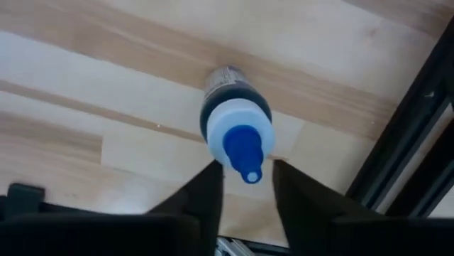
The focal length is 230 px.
Which is safer from a crop that removes the bottom part of the photo, the small dark bottle at (234,107) or the blue cap at (244,151)? -> the small dark bottle
Using top-left origin pixel coordinates, which of the small dark bottle at (234,107) or the blue cap at (244,151) has the minimum vertical coordinate? -> the small dark bottle
